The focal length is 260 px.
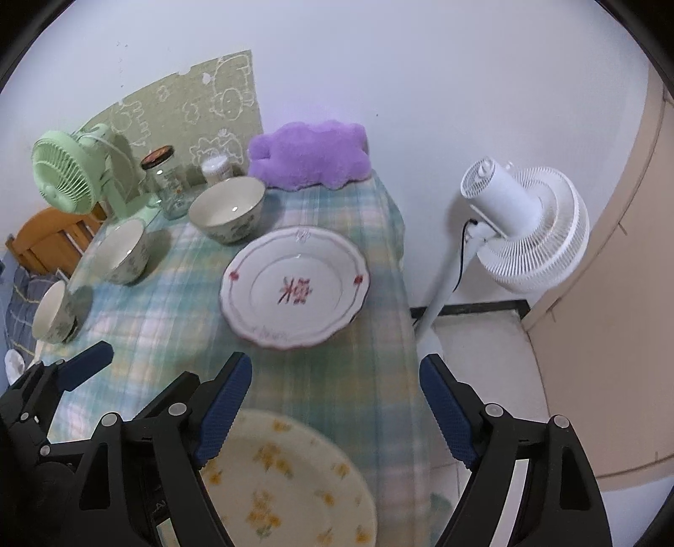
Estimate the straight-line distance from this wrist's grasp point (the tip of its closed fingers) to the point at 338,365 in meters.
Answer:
0.14

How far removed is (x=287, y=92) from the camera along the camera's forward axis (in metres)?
0.38

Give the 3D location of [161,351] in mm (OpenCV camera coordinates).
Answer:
(-224, 82, 275)

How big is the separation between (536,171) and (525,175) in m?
0.03

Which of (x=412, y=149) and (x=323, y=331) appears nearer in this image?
(x=323, y=331)

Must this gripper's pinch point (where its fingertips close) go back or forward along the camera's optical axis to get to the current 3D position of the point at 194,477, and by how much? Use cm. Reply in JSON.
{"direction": "back", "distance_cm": 8.5}

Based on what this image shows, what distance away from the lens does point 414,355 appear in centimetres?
27.1

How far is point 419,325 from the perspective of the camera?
81.8 centimetres

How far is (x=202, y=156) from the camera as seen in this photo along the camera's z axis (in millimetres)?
464

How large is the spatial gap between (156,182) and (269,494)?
50.5 cm

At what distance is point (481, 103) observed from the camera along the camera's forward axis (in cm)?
36.7

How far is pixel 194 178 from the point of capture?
50.4 cm

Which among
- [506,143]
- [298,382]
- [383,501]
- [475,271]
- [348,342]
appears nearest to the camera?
[383,501]

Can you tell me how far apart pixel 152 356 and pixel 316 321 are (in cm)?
22.6

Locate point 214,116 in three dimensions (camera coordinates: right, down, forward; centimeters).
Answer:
(-24.3, -34.6, 39.5)

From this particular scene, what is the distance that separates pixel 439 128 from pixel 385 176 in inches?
6.67

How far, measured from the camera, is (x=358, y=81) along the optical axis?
36.0 centimetres

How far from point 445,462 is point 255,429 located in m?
0.90

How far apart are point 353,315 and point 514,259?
1.188 ft

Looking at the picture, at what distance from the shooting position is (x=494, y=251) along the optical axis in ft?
1.50

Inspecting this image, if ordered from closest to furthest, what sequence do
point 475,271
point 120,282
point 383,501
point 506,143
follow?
point 383,501 < point 120,282 < point 506,143 < point 475,271

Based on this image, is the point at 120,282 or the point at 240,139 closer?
the point at 120,282

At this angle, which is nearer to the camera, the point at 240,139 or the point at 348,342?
the point at 348,342

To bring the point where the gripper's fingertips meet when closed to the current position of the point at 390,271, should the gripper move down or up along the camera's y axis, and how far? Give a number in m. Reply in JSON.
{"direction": "up", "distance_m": 0.059}

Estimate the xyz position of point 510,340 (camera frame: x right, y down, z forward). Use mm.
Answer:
(812, 240, 988)

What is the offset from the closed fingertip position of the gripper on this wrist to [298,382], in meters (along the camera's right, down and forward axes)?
(-0.038, 0.061, 0.124)

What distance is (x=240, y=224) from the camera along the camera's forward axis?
1.056ft
